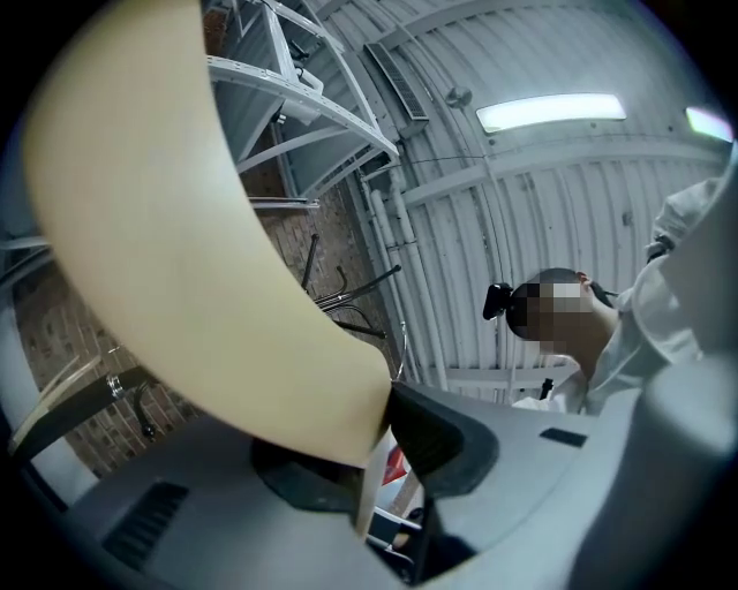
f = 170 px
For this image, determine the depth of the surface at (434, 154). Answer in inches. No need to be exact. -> 50 inches
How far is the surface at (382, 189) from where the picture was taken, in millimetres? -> 1359 millimetres
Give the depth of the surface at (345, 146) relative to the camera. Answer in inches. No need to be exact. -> 26 inches
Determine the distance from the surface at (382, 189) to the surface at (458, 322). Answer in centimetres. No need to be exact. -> 148 centimetres
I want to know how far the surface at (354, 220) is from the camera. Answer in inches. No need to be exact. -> 58 inches
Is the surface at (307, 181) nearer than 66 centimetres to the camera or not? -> No
